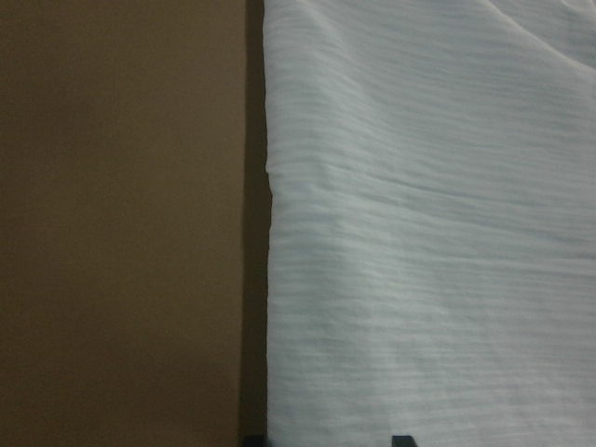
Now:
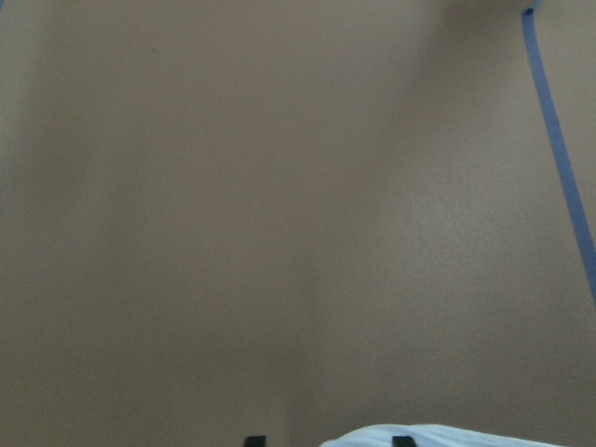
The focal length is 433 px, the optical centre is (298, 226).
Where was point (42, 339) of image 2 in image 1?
out of view
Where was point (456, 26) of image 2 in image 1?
out of view
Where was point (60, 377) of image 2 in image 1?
out of view
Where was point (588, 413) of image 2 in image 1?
out of view
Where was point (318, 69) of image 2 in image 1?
out of view
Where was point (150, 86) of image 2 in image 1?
out of view
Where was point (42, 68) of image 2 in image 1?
out of view
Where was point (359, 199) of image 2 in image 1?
out of view
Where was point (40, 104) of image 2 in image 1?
out of view
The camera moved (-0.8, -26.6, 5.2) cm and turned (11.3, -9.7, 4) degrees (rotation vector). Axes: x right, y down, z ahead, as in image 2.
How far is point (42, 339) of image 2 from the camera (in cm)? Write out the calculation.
In image 1: out of view, so can't triangulate
Depth: about 22.1 cm
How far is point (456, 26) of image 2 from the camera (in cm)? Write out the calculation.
In image 1: out of view, so can't triangulate
Depth: about 33.0 cm
